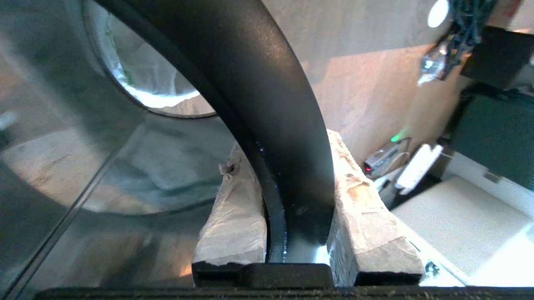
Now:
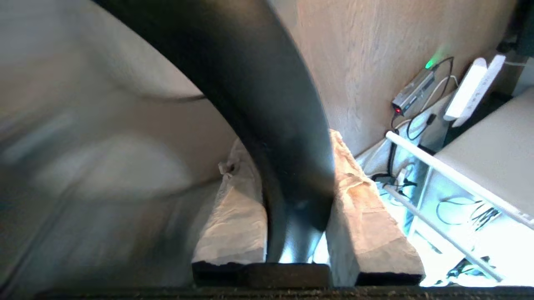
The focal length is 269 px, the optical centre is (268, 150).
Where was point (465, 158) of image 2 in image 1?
[408, 220]
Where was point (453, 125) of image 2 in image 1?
[401, 192]
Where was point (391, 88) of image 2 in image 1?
[367, 150]
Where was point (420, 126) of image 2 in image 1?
[378, 188]
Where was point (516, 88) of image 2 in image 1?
[444, 175]
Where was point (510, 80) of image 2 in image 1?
[441, 167]
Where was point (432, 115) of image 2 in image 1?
[388, 180]
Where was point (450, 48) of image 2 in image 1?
[410, 131]
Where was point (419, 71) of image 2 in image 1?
[388, 142]
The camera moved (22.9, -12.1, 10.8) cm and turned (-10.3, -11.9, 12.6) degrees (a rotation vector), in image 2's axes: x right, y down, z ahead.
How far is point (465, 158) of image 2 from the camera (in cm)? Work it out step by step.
Match in image 1: (408, 220)
Lens distortion: small
With the camera's turn undone = (408, 220) rotated by (10.3, 11.9, -12.6) degrees = (493, 134)
Shift in x = 493 - 465 = 28 px
Pixels from centre = 493 - 268 = 225 px
Depth = (focal length × move right - pixels from centre × move ahead) / shift = (269 × 22.9 - 225 × 10.8) / 28 = (6160.1 - 2430) / 28 = 3730.1 / 28 = 133.2 cm
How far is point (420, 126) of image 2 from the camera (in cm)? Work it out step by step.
Match in image 1: (378, 188)
Lens distortion: small
With the camera's turn undone = (378, 188) rotated by (10.3, 11.9, -12.6) degrees = (451, 107)
Shift in x = 451 - 420 = 31 px
Pixels from centre = 451 - 268 = 183 px
Depth = (focal length × move right - pixels from centre × move ahead) / shift = (269 × 22.9 - 183 × 10.8) / 31 = (6160.1 - 1976.4) / 31 = 4183.7 / 31 = 135.0 cm
